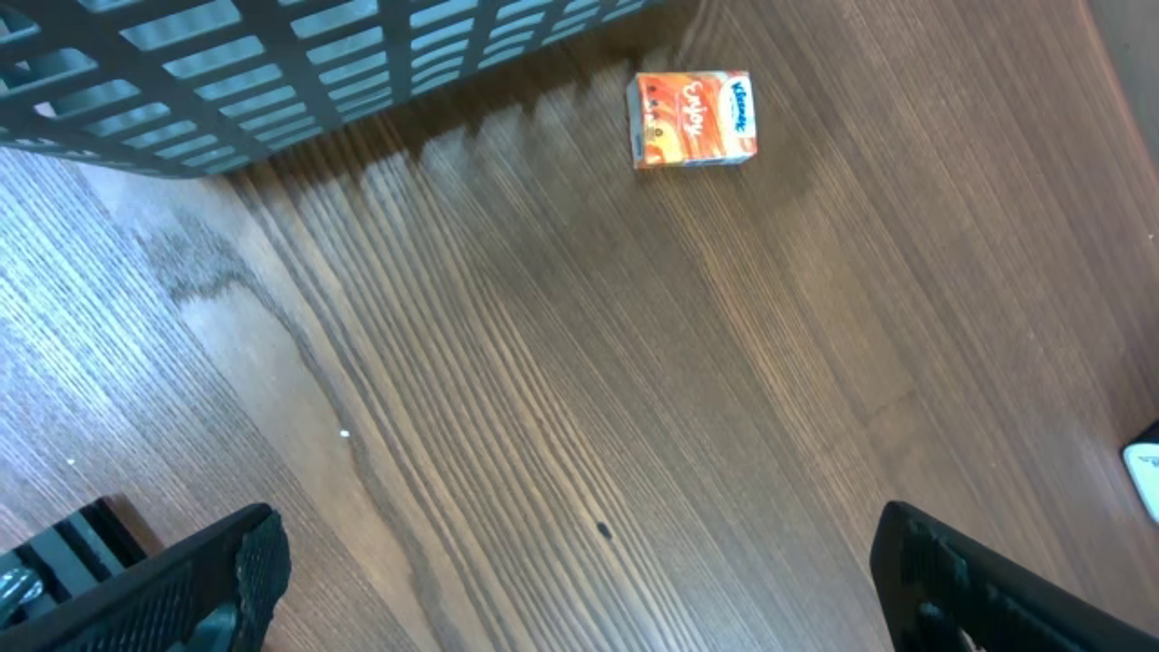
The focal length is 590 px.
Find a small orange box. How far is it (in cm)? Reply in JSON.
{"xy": [690, 107], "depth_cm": 34.4}
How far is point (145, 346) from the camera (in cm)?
30.9
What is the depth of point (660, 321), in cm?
37.3
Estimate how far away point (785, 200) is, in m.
0.391
